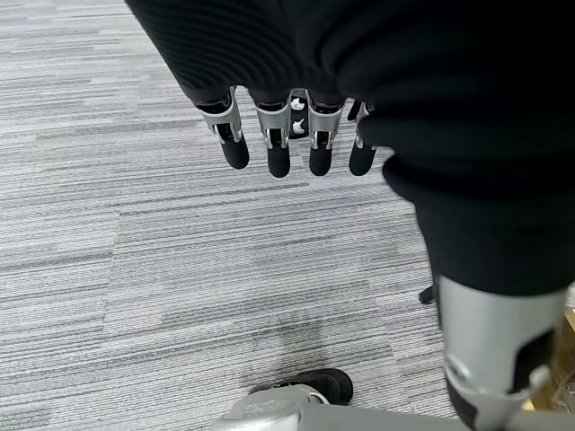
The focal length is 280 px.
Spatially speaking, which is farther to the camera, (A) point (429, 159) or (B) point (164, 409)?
(B) point (164, 409)

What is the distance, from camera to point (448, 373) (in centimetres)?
8.5

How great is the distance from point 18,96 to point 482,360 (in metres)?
1.138

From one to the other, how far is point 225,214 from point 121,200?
22.7 centimetres

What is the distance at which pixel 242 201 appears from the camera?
0.641 metres

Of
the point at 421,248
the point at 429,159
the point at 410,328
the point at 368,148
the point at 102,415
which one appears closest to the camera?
the point at 429,159

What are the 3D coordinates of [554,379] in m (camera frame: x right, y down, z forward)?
(0.394, 0.224, 0.420)

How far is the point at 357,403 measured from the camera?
46.9 cm

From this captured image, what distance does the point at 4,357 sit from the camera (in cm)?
46.3

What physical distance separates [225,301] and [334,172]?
1.333ft

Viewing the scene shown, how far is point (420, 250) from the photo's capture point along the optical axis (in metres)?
0.614

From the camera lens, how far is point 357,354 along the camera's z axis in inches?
19.92

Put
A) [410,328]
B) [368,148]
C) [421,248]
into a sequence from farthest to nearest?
[421,248] > [410,328] > [368,148]

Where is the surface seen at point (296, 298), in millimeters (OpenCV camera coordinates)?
(4, 131, 546)

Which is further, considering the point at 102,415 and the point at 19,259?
the point at 19,259

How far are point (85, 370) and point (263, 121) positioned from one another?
1.760 feet

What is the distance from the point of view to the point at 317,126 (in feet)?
0.518

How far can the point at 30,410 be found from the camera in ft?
1.424

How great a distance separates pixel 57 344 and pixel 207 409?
0.281 metres

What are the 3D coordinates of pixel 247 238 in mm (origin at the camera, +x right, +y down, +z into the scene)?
(-99, 15, 597)

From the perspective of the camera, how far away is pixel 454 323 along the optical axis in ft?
0.246

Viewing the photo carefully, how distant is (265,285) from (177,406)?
0.241m
